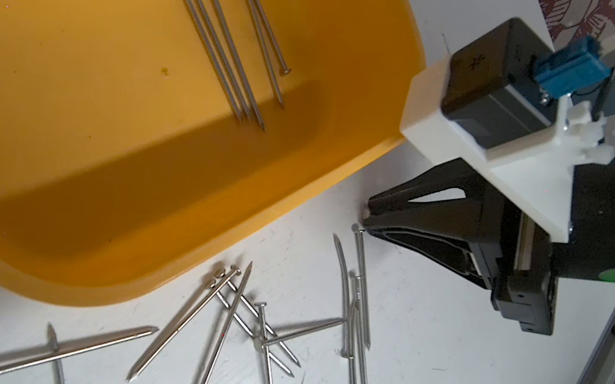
- Depth of the spot at pixel (332, 102) from the viewer in mm? No need to be exact.
- 279 mm
- Depth of the spot at pixel (74, 291) from the viewer in mm? No need to be exact.
- 106 mm
- Depth of the spot at pixel (507, 294) from the viewer in mm? No need to be exact.
- 224 mm
- Depth of the spot at pixel (168, 18) from the viewer in mm? No need to be exact.
- 218 mm
- Depth of the spot at pixel (49, 369) from the viewer in mm? No need to be exact.
- 147 mm
- Depth of the spot at pixel (390, 273) from the viewer in mm? No need to be exact.
- 303 mm
- Depth reading at the spot at pixel (328, 19) in mm? No need to be exact.
- 272 mm
- Distance of the spot at pixel (74, 291) relative to the spot at pixel (332, 102) in mm? No need to be exact.
- 207 mm
